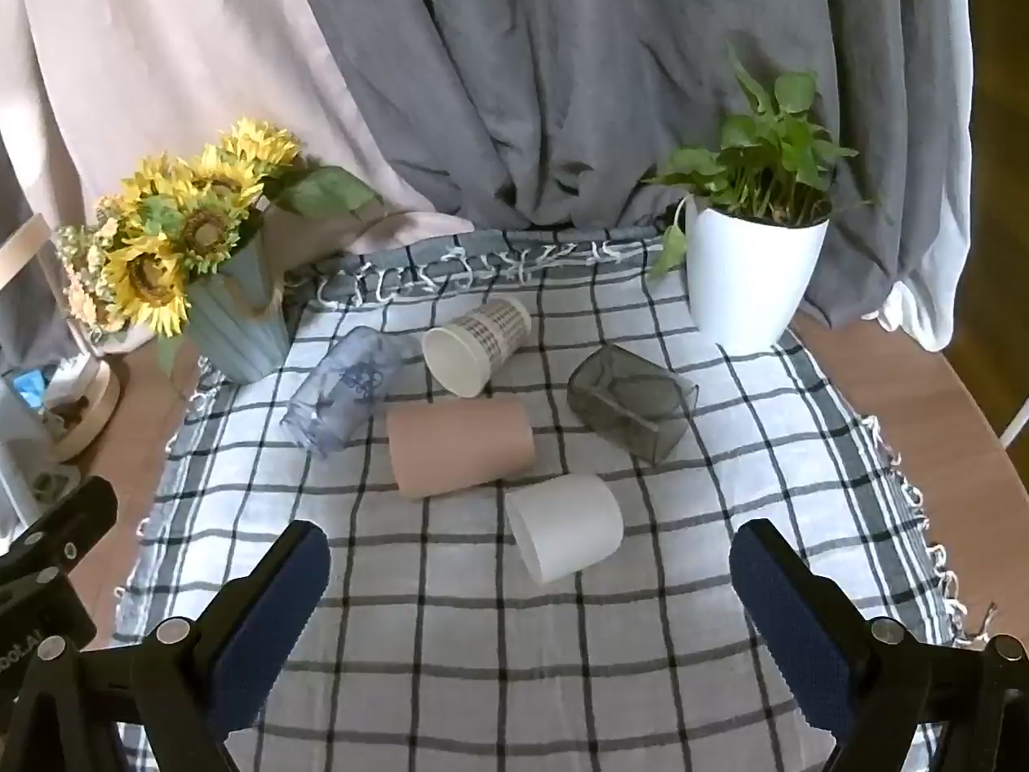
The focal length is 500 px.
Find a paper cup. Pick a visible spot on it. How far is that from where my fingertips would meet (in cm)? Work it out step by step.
Where the fingertips would meet: pixel (532, 519), depth ≈ 12.9 cm
Paper cup: pixel (460, 352), depth ≈ 44.5 cm
Ahead = object depth - fingertip depth = 44.5 - 12.9 = 31.6 cm
Right of the fingertips ≈ -6.1 cm
Down from the fingertips ≈ -6.1 cm
Total distance = sqrt(ahead^2 + right^2 + down^2) = sqrt(31.6^2 + (-6.1)^2 + (-6.1)^2) = 32.8 cm
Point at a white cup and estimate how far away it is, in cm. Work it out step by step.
Pixel: (564, 521)
Edge pixels: (549, 480), (583, 568)
Apparent size = sqrt((583 - 549)^2 + (568 - 480)^2) = 94 px
Real size ≈ 6.3 cm
Distance = focal length * real size / apparent size = 500 * 6.3 / 94 = 33.5 cm
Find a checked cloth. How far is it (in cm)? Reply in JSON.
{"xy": [464, 713], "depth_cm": 27.6}
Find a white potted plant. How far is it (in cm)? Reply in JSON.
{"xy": [759, 205], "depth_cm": 41.8}
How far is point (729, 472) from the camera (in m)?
0.39
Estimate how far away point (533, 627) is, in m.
0.32
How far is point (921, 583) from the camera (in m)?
0.28
